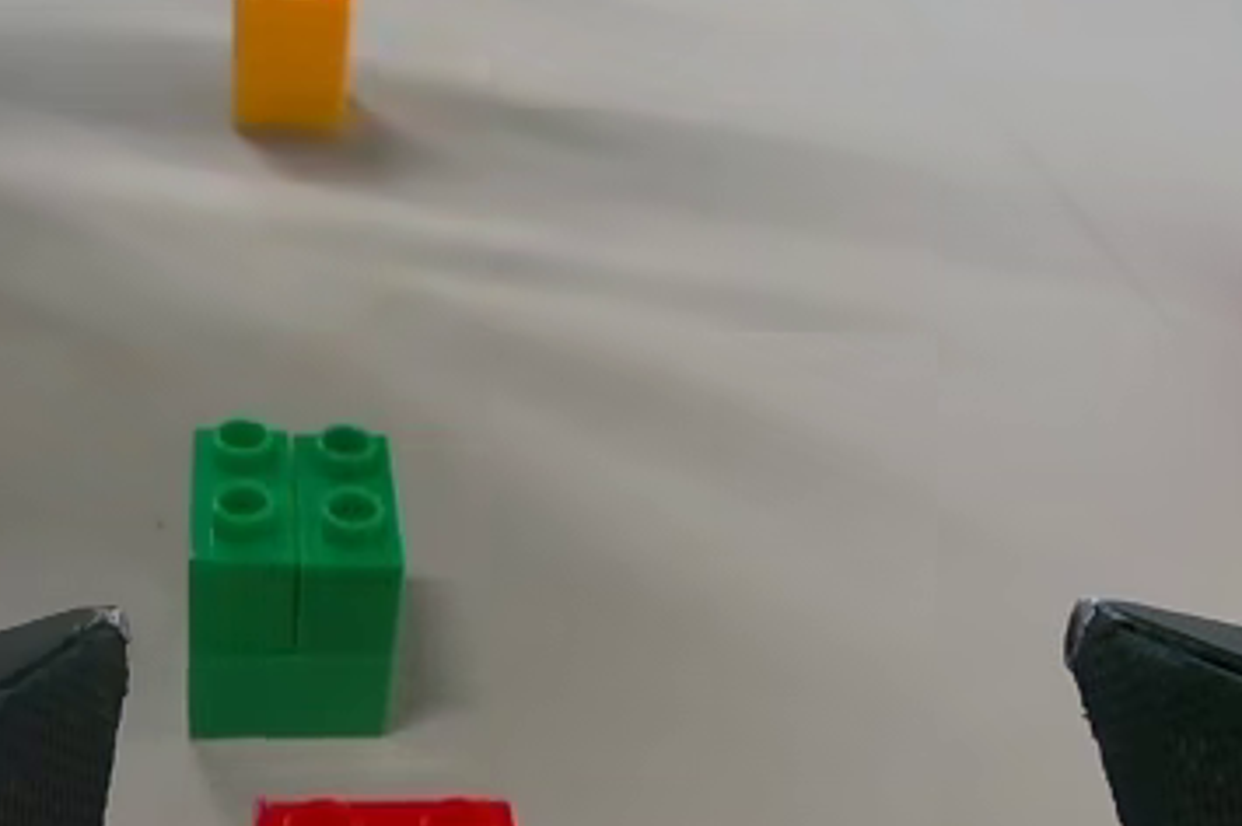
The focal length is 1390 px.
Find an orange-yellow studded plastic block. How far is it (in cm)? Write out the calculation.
Position in the image: (292, 8)
Opposite edges: (236, 38), (348, 38)
Size in pixels = 348 − 236 = 112 px
True size ≈ 2.9 cm
Depth = focal length × true size / size in pixels = 1390 × 2.9 / 112 = 36.0 cm
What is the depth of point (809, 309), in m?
0.34
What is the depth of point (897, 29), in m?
0.50
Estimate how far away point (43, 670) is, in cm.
8.6
